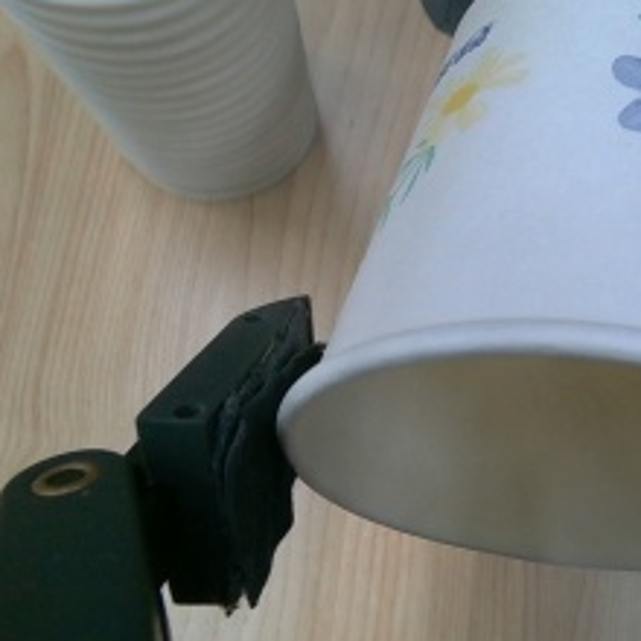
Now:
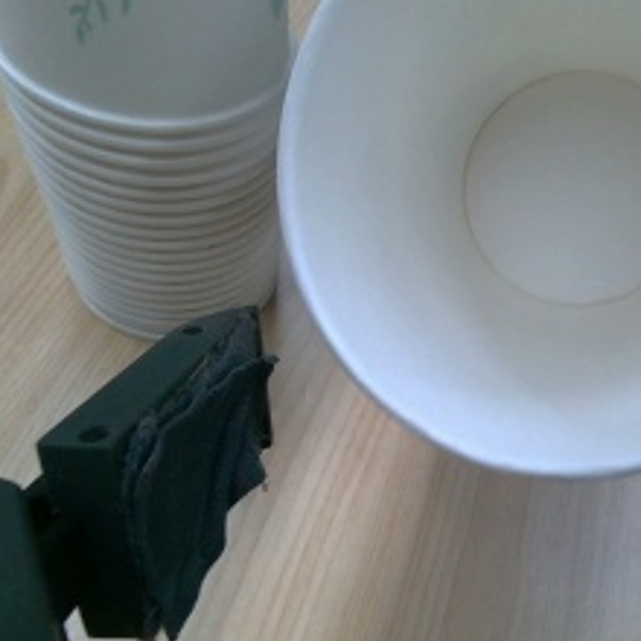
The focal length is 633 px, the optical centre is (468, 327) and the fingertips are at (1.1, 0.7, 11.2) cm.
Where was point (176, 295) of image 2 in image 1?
[226, 157]
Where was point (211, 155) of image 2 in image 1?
[213, 6]
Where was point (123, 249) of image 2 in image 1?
[163, 124]
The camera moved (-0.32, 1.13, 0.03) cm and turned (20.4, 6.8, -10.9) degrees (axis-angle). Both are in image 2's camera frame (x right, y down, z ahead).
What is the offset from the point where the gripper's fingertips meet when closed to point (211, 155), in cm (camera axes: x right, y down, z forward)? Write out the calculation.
Match in image 1: (213, 6)
Lens distortion: small
Without the rotation = (213, 6) rotated by (-20.4, -6.8, 10.9) degrees = (199, 201)
Shift in y = 201 - 155 = 46 px
Pixels from centre = 201 - 327 = -126 px
Depth = (focal length * move down - pixels from centre * move ahead) / shift = (633 * 1.13 - (-126) * 0.03) / 46 = (715.29 - (-3.78)) / 46 = 719.07 / 46 = 15.6 cm
Right of the camera = (x - centre x) * depth / focal length = (211 - 468) * 15.6 / 633 = -6.3 cm
Down from the camera = (y - centre y) * depth / focal length = (155 - 327) * 15.6 / 633 = -4.2 cm
Offset = (right, down, depth) - fingertips = (-6.3, -4.2, 15.6) - (1.1, 0.7, 11.2) = (-7.4, -4.9, 4.4) cm
Between the fingers? no
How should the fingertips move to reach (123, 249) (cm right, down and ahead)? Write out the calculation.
Match in image 1: (163, 124)
Lens distortion: small
Without the rotation = (163, 124) rotated by (-20.4, -6.8, 10.9) degrees = (112, 290)
Shift in y = 290 - 249 = 41 px
Pixels from centre = 290 - 327 = -37 px
Depth = (focal length * move down - pixels from centre * move ahead) / shift = (633 * 1.13 - (-37) * 0.03) / 41 = (715.29 - (-1.11)) / 41 = 716.4 / 41 = 17.5 cm
Right of the camera = (x - centre x) * depth / focal length = (123 - 468) * 17.5 / 633 = -9.5 cm
Down from the camera = (y - centre y) * depth / focal length = (249 - 327) * 17.5 / 633 = -2.2 cm
Offset = (right, down, depth) - fingertips = (-9.5, -2.2, 17.5) - (1.1, 0.7, 11.2) = (-10.6, -2.9, 6.3) cm
Between the fingers? no
